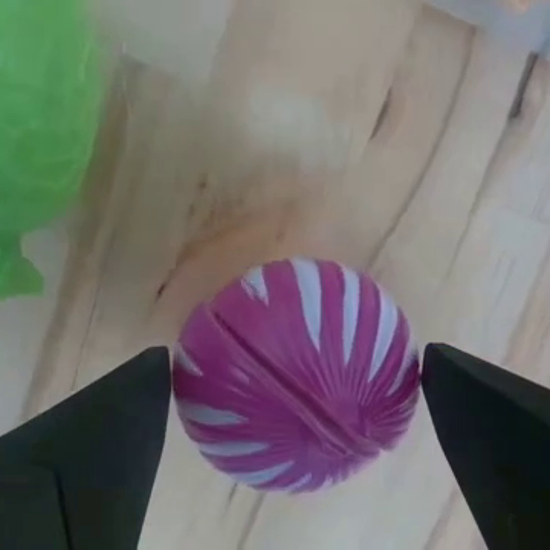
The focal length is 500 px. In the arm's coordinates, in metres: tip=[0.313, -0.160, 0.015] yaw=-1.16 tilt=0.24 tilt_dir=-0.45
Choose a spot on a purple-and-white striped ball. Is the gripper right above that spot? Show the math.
Purple-and-white striped ball: pixel (294, 375)
Where the gripper would land: (298, 362)
Error right in the picture ≈ -0.004 m
Error up in the picture ≈ 0.003 m
Picture right, in the arm's axes = (cos(yaw), sin(yaw)) = (cos(-1.16), sin(-1.16)) = (0.399, -0.917)
Picture up, in the arm's axes = (-sin(yaw), cos(yaw)) = (0.917, 0.399)
Move = error right × picture right + error up × picture up = -0.004 × (0.399, -0.917) + 0.003 × (0.917, 0.399) = (0.001, 0.005) m
Goal = tip + move = (0.313, -0.160) + (0.001, 0.005) = (0.314, -0.155) m
Distance to move = √(0.001² + 0.005²) = 0.005 m
Lined up (within 0.02 m)? 0.005 < 0.02, so yes
